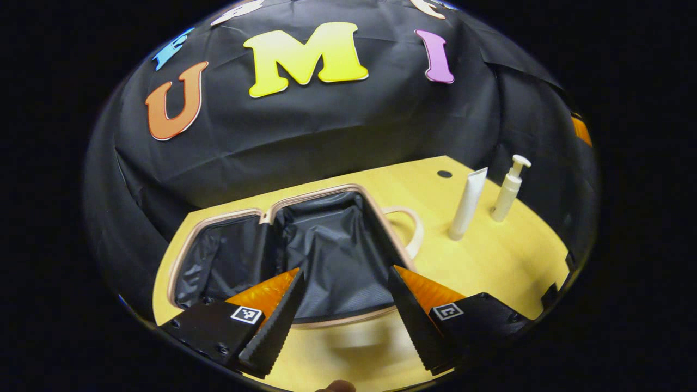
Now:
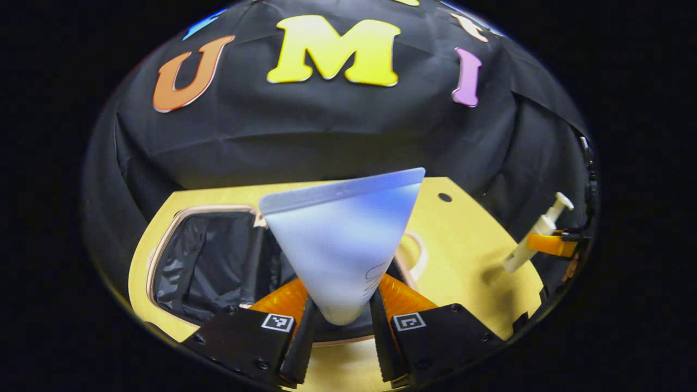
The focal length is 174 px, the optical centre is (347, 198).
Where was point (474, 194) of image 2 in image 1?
[476, 167]
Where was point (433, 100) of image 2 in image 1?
[409, 84]
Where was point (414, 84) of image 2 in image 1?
[386, 73]
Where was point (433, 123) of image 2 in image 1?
[416, 106]
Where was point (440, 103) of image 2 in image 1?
[416, 85]
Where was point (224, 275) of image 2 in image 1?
[236, 271]
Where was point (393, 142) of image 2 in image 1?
[381, 130]
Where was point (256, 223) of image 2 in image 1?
[261, 221]
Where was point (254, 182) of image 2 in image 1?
[260, 190]
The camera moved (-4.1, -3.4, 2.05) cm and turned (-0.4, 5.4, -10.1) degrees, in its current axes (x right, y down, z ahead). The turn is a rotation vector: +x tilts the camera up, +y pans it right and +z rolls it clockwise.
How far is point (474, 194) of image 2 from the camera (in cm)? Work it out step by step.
In image 1: (476, 167)
Lens distortion: too large to triangulate
Depth by eye ≈ 69.8 cm
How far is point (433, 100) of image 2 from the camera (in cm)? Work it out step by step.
In image 1: (409, 84)
Lens distortion: too large to triangulate
Depth by eye ≈ 42.7 cm
